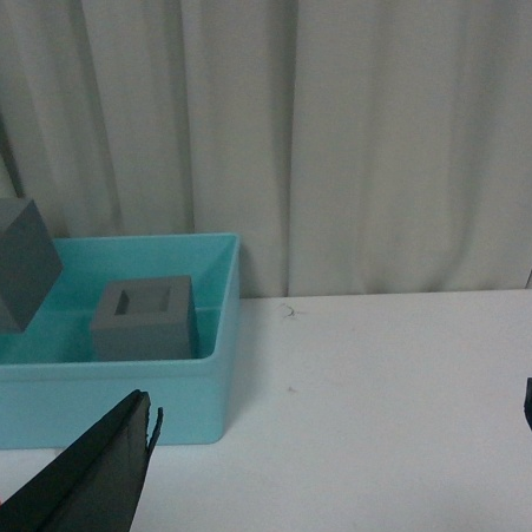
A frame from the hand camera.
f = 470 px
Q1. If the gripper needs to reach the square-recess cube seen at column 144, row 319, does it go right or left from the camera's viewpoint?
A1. left

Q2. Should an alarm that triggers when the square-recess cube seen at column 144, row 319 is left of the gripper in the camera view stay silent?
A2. no

